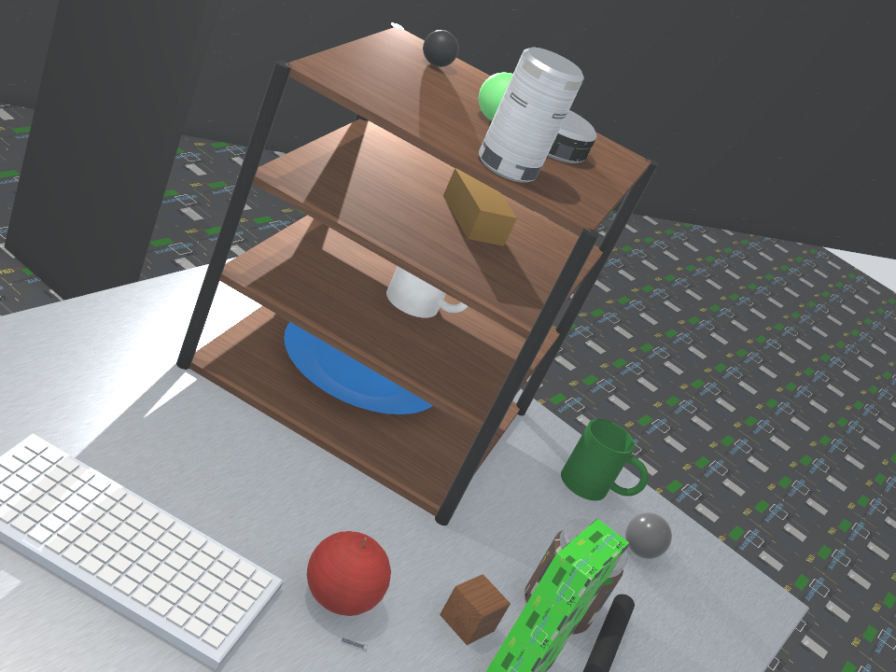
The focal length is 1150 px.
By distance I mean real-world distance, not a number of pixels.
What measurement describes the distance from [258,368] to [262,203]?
7.553 ft

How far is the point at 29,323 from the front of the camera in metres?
1.339

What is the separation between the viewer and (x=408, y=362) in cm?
131.6

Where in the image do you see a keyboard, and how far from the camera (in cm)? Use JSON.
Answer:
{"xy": [129, 552], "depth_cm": 108.9}

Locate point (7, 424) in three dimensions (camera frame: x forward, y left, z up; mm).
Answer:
(1190, 457, -91)

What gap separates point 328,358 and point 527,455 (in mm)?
291

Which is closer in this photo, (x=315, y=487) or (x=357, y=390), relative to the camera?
(x=315, y=487)

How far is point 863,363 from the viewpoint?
176.92 inches

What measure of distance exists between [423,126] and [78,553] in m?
0.543

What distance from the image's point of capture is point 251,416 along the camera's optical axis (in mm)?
1356

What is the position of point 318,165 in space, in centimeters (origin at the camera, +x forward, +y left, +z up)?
(134.0, 15.1, 19.9)

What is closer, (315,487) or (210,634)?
(210,634)

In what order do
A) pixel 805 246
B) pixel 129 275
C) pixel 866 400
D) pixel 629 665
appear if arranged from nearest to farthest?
pixel 629 665
pixel 129 275
pixel 866 400
pixel 805 246

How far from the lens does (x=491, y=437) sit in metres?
1.263

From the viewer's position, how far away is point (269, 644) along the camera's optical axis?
108.5 centimetres

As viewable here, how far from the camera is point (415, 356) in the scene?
133.4 centimetres

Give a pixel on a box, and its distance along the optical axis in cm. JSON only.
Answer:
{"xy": [560, 600], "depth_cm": 107.2}

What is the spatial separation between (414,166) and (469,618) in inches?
22.61

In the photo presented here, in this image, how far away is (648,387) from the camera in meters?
3.640
